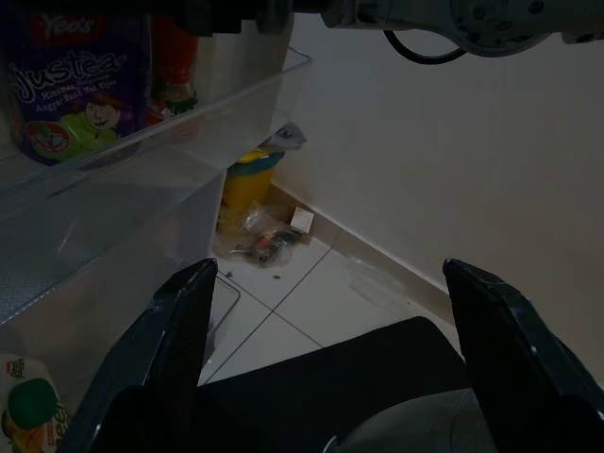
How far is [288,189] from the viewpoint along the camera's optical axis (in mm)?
1209

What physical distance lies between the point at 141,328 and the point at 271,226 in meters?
1.037

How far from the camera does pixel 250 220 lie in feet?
3.486

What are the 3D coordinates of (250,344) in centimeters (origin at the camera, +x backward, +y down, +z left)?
(-91.2, 27.9, 12.1)

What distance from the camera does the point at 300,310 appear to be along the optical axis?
1025 mm

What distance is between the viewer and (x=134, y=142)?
0.178 meters

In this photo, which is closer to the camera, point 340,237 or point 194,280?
point 194,280

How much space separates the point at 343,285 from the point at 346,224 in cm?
19.0

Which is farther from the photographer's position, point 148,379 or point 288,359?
point 288,359

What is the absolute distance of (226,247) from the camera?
1073mm

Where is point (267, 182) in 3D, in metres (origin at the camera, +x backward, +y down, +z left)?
(-1.103, -0.134, 0.097)

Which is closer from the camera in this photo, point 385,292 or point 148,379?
point 148,379

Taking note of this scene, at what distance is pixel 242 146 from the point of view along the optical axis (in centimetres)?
32.0

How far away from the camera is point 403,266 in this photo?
3.796 feet

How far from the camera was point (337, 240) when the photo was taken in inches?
47.76

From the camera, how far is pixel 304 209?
1205 millimetres

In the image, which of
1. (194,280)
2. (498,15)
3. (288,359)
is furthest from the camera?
(288,359)

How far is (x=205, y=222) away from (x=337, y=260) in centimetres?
73.8

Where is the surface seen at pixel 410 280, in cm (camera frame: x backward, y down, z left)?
(-116.8, 16.0, -33.6)

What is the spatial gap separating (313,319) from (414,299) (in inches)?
14.23

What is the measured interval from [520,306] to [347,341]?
3.162ft

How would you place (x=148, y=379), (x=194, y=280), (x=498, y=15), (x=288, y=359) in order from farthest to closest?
(x=288, y=359), (x=498, y=15), (x=194, y=280), (x=148, y=379)

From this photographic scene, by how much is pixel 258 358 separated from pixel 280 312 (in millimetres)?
144
